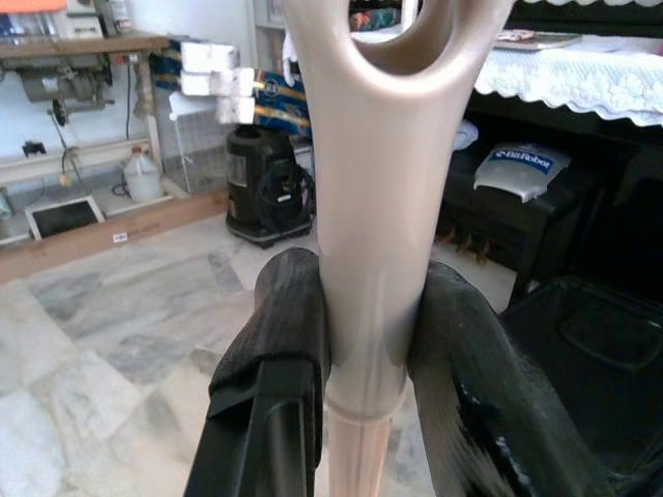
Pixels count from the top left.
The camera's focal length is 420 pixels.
For point <546, 289> and the broom handle at <371, 260>, which is farther from the camera?
Answer: point <546, 289>
If I'm looking through this camera, how far away is point <577, 299>? (in metres) Just the number.
Answer: 0.991
How much distance lies between point <577, 299> and point <52, 315>, point to point? (in metres) Just the number.
Answer: 1.435
Judging by depth only, is point <589, 364> nearer to the viewer than point <388, 256>? Answer yes or no.
Answer: no
Checking: how far is point <125, 479> from my camera right now? (in metres) Just the number.
Answer: 0.860
Point <499, 326> — depth? (in metres) Just the number.
Answer: 0.070
How far away does point <52, 315> sit from the point where this was shot? (in metres) Just the number.
Answer: 1.257
